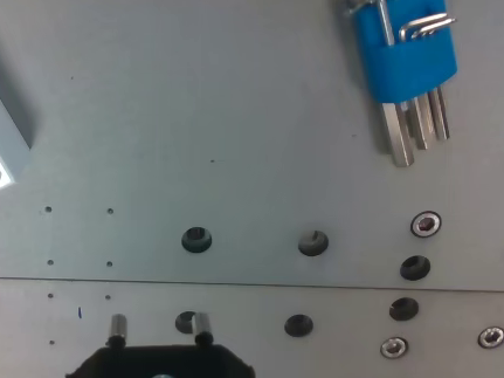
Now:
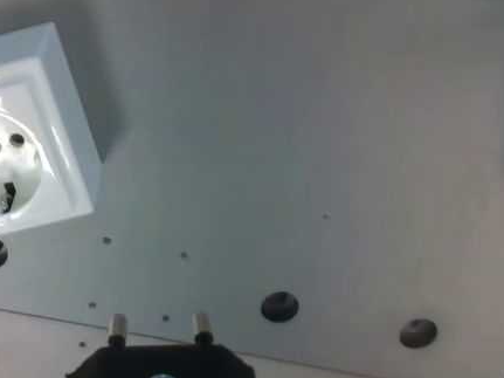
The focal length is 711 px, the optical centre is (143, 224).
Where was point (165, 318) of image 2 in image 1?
[109, 264]
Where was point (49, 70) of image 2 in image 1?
out of view
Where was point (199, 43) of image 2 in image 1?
[79, 45]
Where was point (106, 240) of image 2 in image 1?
[48, 209]
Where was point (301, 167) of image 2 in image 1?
[181, 126]
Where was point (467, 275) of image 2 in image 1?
[337, 189]
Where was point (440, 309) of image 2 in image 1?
[324, 220]
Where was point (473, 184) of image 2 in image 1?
[319, 115]
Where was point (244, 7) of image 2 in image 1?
[106, 12]
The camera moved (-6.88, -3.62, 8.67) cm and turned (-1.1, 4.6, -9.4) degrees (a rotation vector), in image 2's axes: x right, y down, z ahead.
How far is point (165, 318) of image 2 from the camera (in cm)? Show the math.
Match in image 1: (109, 264)
Lens distortion: small
Without the rotation = (109, 264) rotated by (1.1, -4.6, 9.4) degrees = (47, 240)
Shift in x = 47 − 165 = -118 px
Pixels from centre = 47 − 143 = -96 px
Depth = (focal length × move right − pixels from centre × move ahead) / shift = (711 × (-6.88) − (-96) × 8.67) / (-118) = (-4891.68 − (-832.32)) / (-118) = -4059.36 / (-118) = 34.4 cm
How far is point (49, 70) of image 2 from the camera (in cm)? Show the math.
Match in image 1: out of view, so can't triangulate
Depth by eye ≈ 24.9 cm
